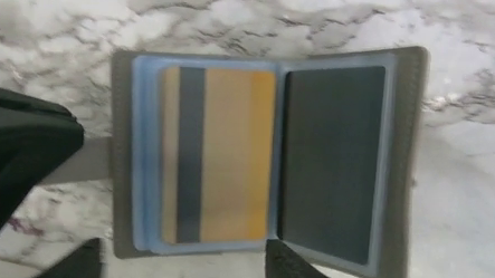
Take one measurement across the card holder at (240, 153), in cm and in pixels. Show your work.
Real size ≈ 12.8 cm
Edge pixels: (114, 137), (410, 168)
Size in pixels = √((410 − 114)² + (168 − 137)²) = 298 px
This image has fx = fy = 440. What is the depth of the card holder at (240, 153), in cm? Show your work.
Distance from the camera = focal length × real size ÷ size in pixels = 440 × 12.8 ÷ 298 = 18.9 cm
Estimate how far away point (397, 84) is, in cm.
16.8
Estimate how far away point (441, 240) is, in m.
0.227
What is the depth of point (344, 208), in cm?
18.9
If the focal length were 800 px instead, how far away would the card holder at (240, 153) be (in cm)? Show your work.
Distance from the camera = focal length × real size ÷ size in pixels = 800 × 12.8 ÷ 298 = 34.4 cm
